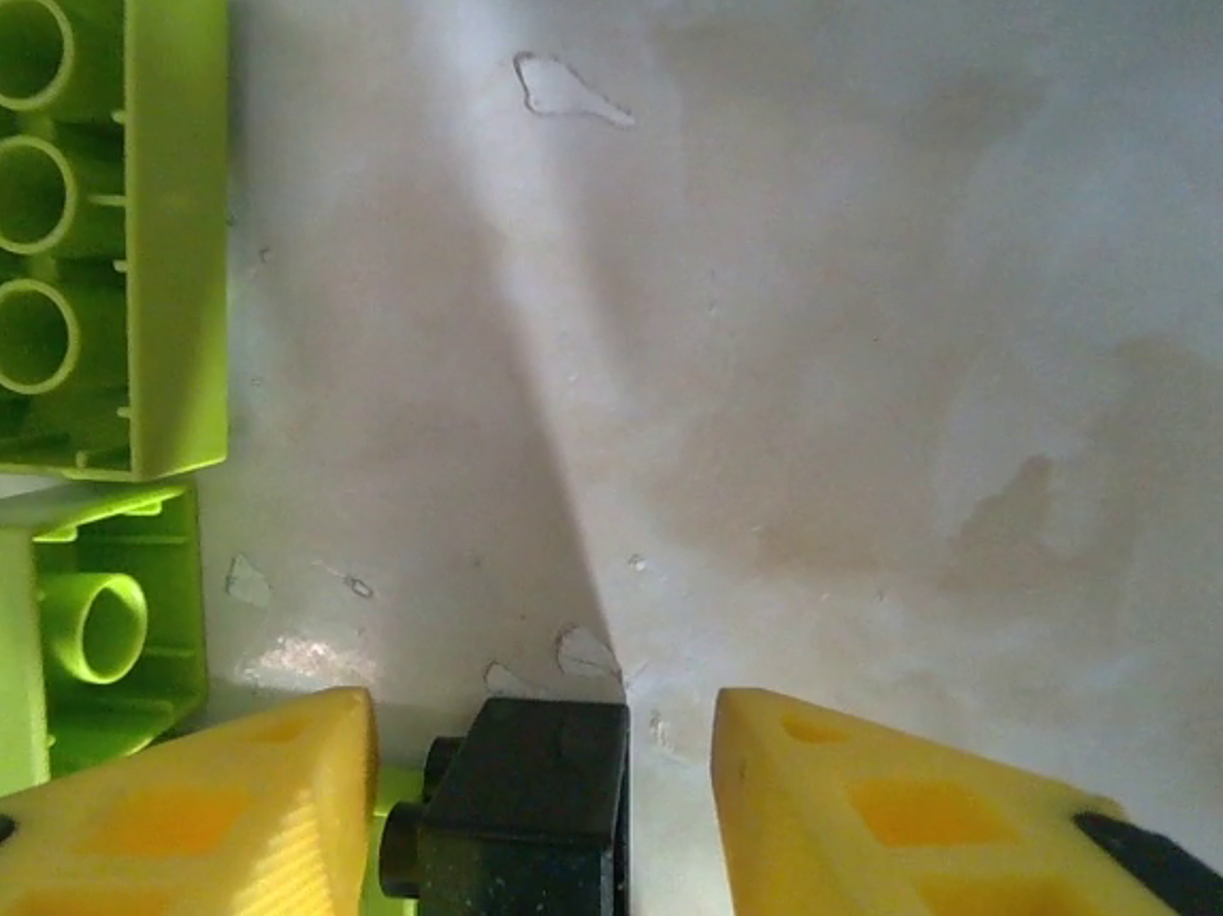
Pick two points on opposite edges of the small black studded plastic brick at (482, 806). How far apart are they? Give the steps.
Real size ~ 2.6 cm
Endpoints: (397, 806), (627, 806)
Size in the image = 627 - 397 = 230 px
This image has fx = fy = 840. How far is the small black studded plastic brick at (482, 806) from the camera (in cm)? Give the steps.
Distance from the camera = focal length * real size / size in the image = 840 * 2.6 / 230 = 9.5 cm
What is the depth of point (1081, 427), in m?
0.097
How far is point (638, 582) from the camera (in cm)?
10.7
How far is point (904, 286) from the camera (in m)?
0.099
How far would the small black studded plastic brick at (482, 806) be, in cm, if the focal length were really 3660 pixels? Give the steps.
Distance from the camera = focal length * real size / size in the image = 3660 * 2.6 / 230 = 41.4 cm
